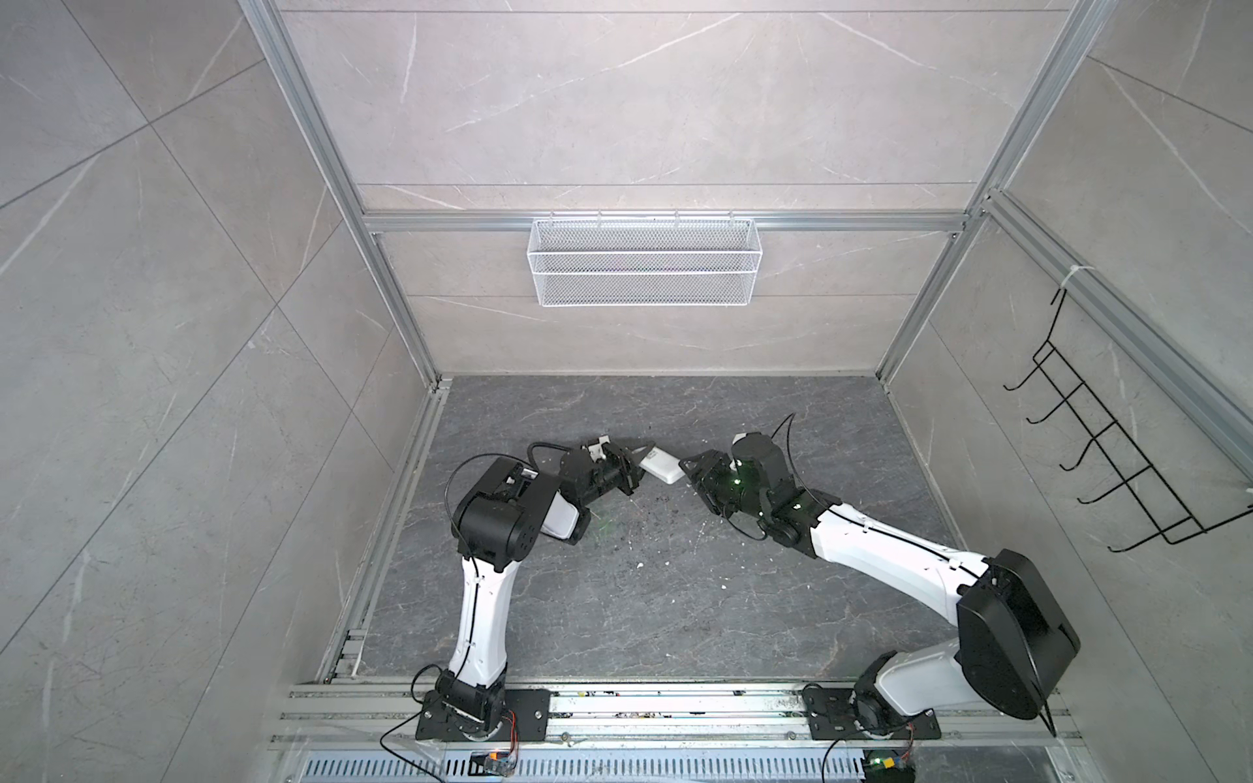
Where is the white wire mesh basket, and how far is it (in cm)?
(622, 269), 95.5 cm
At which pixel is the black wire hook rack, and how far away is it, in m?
(1089, 410), 0.727 m
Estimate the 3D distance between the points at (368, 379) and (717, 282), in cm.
75.9
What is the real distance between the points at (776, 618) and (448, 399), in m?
0.90
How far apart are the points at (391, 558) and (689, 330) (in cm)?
81.0
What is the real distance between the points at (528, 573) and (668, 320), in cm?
64.7
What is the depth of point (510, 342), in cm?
117.8
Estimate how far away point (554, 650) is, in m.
0.82
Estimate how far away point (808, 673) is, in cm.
79.5
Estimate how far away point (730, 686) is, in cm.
79.1
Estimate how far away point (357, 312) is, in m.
0.96
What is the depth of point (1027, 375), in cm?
81.1
